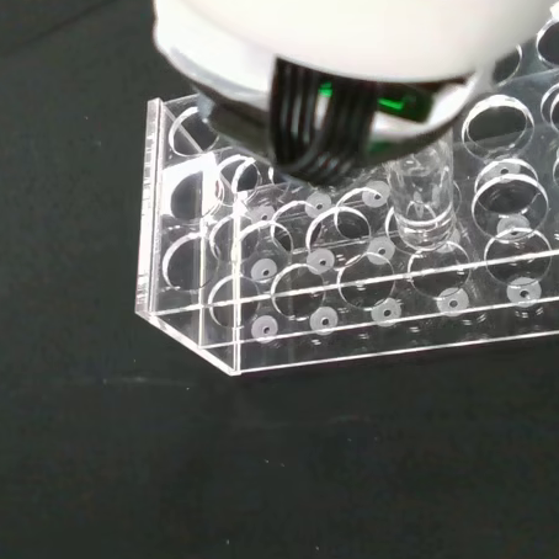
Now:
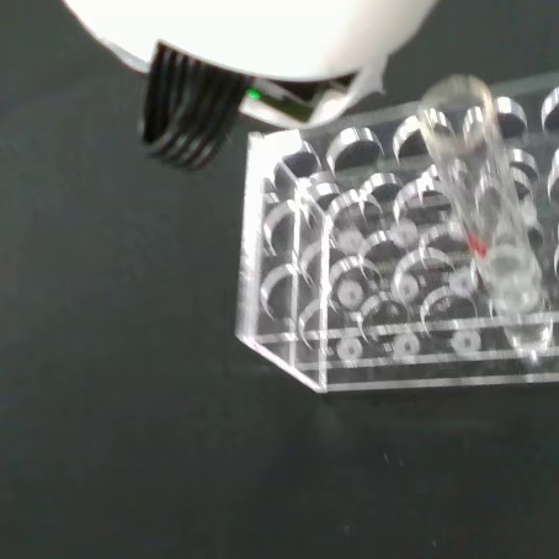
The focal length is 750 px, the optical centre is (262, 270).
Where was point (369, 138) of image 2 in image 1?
moved
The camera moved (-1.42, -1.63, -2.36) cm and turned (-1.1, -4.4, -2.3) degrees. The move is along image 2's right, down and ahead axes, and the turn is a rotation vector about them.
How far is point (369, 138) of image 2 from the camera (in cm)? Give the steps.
In image 1: it moved, so can't triangulate
Depth by eye ≈ 34.3 cm
